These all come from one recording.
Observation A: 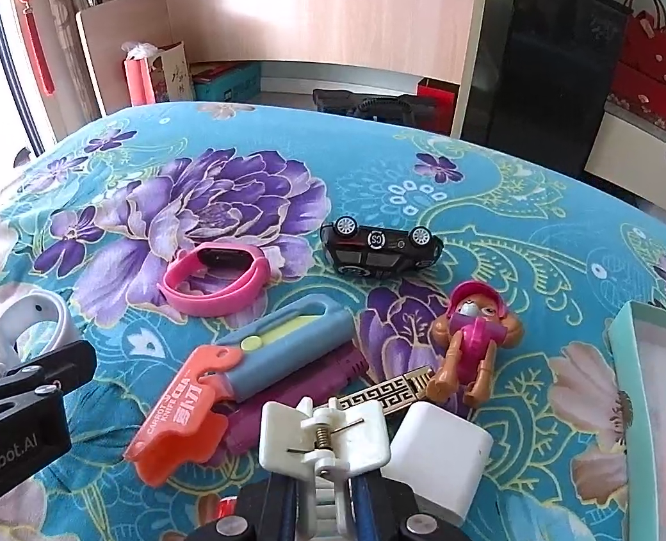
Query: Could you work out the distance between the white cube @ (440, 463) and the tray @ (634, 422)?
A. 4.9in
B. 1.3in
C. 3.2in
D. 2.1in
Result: A
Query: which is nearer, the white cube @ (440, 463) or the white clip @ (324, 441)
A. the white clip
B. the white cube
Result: A
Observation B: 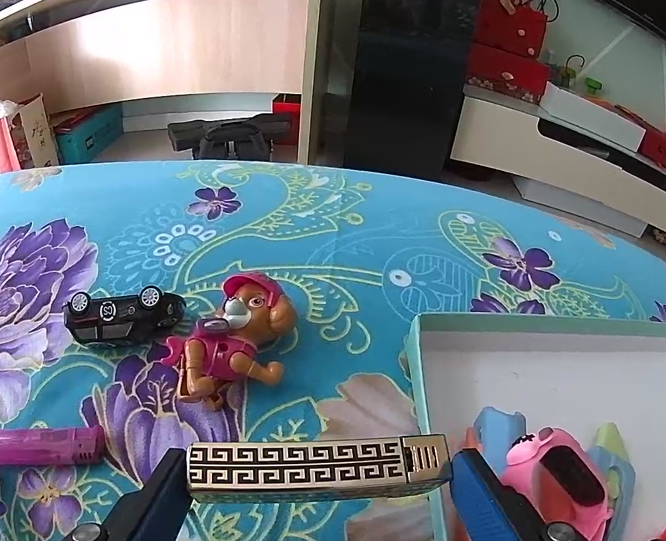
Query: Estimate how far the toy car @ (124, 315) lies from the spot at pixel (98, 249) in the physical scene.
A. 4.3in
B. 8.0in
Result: A
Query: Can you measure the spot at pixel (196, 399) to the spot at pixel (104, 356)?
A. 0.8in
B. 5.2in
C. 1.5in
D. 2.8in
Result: D
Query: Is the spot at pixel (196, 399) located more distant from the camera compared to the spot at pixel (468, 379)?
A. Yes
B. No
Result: B
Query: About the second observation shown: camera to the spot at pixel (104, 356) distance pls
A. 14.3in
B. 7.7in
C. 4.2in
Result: B
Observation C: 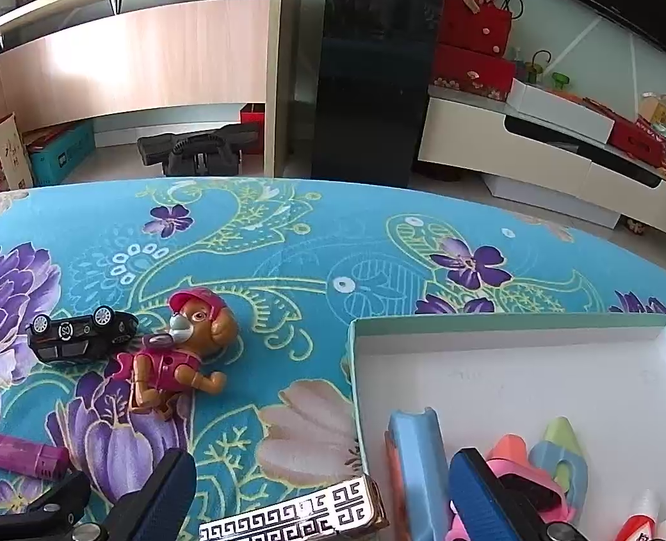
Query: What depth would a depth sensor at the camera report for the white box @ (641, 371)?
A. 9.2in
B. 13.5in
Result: A
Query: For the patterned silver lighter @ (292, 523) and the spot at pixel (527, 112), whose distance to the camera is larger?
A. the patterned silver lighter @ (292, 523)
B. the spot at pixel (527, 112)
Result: B
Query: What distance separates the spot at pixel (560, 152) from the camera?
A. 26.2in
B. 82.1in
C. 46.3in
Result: C
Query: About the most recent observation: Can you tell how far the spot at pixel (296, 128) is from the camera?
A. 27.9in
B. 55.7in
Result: B
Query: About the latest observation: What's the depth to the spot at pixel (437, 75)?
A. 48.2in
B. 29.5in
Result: A
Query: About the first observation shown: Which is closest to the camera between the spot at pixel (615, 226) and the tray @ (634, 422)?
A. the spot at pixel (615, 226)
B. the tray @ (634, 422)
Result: B
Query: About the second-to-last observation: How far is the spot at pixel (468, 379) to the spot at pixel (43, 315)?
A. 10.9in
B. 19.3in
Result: A
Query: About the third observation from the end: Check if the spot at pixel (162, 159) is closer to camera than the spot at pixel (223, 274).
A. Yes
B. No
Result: B
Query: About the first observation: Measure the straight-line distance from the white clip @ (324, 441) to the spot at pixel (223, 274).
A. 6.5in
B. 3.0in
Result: A
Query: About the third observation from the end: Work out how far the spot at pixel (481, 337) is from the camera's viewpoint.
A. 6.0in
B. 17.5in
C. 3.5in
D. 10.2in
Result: A
